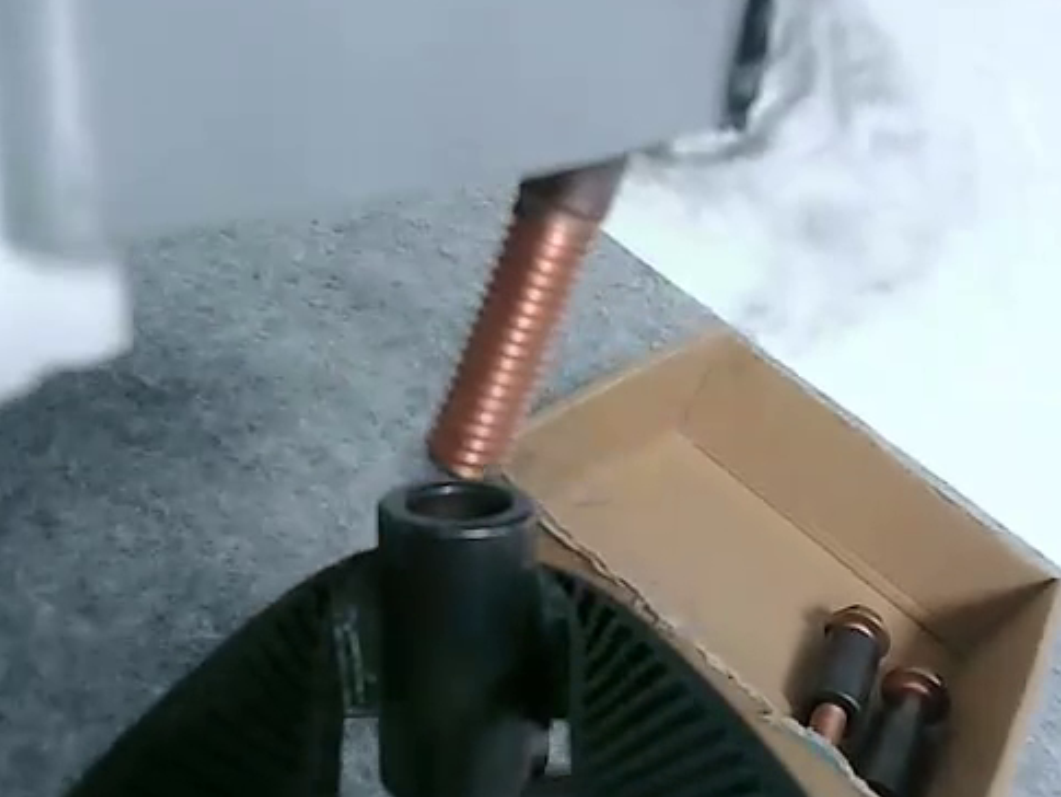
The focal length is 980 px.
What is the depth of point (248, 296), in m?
0.364
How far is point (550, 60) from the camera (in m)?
0.077
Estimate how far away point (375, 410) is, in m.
0.341
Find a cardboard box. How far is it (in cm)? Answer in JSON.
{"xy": [698, 482], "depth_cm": 37.9}
